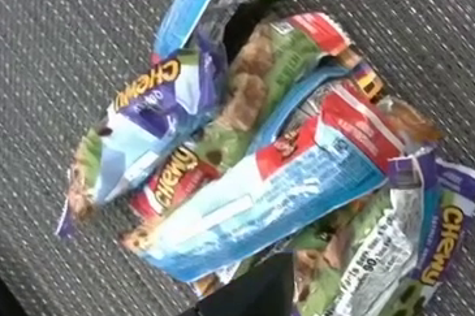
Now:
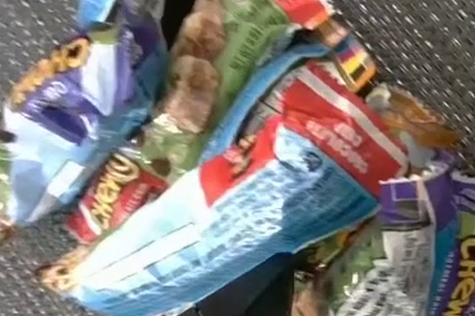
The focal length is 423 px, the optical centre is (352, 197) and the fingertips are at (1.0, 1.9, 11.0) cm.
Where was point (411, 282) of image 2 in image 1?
[408, 227]
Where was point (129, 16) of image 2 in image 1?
[204, 44]
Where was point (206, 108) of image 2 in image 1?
[254, 112]
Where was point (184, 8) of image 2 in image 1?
[241, 39]
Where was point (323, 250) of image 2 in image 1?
[341, 217]
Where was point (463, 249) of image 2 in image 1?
[445, 214]
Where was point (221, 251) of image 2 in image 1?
[272, 213]
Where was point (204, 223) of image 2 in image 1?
[259, 192]
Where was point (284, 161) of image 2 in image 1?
[321, 146]
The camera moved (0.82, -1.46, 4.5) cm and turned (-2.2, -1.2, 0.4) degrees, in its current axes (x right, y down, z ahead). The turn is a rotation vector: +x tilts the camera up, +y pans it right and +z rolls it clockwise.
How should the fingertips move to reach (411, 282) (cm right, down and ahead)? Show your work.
Match in image 1: (408, 227)
Lens distortion: small
Corrected for the turn = (408, 227) rotated by (2.2, 1.2, -0.4) degrees = (417, 210)
Shift in y = 210 - 282 = -72 px
Pixels from centre = 210 - 197 = 13 px
Depth = (focal length × move down - pixels from centre × move ahead) / shift = (423 × (-1.46) - 13 × 4.5) / (-72) = (-617.58 - 58.5) / (-72) = -676.08 / (-72) = 9.4 cm
Right of the camera = (x - centre x) × depth / focal length = (411 - 352) × 9.4 / 423 = 1.3 cm
Down from the camera = (y - centre y) × depth / focal length = (282 - 197) × 9.4 / 423 = 1.9 cm
From the fingertips = (right, down, depth) - fingertips = (1.3, 1.9, 9.4) - (1.0, 1.9, 11.0) = (0.3, 0.0, -1.6) cm
Between the fingers? yes
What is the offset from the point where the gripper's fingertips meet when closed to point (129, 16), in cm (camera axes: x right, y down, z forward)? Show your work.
Match in image 1: (204, 44)
Lens distortion: small
Corrected for the turn = (204, 44) rotated by (2.2, 1.2, -0.4) degrees = (211, 28)
Shift in x = 211 - 129 = 82 px
Pixels from centre = 211 - 352 = -141 px
Depth = (focal length × move right - pixels from centre × move ahead) / shift = (423 × 0.82 - (-141) × 4.5) / 82 = (346.86 - (-634.5)) / 82 = 981.36 / 82 = 12.0 cm
Right of the camera = (x - centre x) × depth / focal length = (129 - 352) × 12.0 / 423 = -6.3 cm
Down from the camera = (y - centre y) × depth / focal length = (16 - 197) × 12.0 / 423 = -5.1 cm
From the fingertips = (right, down, depth) - fingertips = (-6.3, -5.1, 12.0) - (1.0, 1.9, 11.0) = (-7.3, -7.0, 1.0) cm
Between the fingers? no
